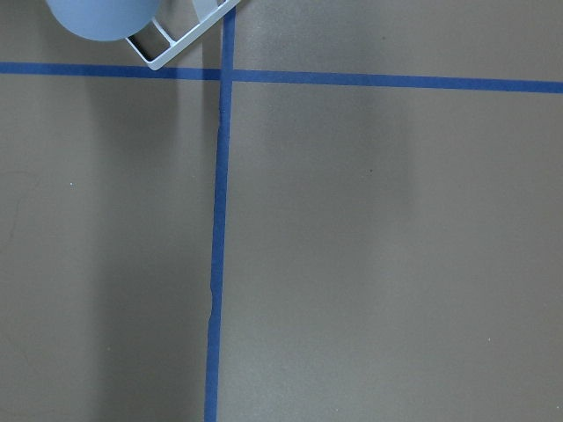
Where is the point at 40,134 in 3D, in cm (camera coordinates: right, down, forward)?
(-20.3, -6.3, 34.1)

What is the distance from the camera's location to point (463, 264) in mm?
344

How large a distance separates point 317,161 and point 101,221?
18.8cm

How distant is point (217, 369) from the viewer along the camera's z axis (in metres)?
0.337

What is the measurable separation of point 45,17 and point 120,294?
9.69 inches

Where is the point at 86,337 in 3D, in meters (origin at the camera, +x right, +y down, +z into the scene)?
(-0.162, 0.106, 0.336)

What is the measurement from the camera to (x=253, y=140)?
346 millimetres

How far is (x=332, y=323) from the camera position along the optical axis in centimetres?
34.1

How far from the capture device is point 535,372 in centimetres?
34.2

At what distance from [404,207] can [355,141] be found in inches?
2.75

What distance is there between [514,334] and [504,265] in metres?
0.059

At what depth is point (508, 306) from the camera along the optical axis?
34.4cm

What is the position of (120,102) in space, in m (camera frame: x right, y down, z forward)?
(-0.136, -0.091, 0.344)

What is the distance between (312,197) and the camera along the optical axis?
34.4cm

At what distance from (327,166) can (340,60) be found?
9.3 cm

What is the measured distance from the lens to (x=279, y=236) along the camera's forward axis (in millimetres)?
343

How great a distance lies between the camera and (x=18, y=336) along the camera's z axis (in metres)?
0.335

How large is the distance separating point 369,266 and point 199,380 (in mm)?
171
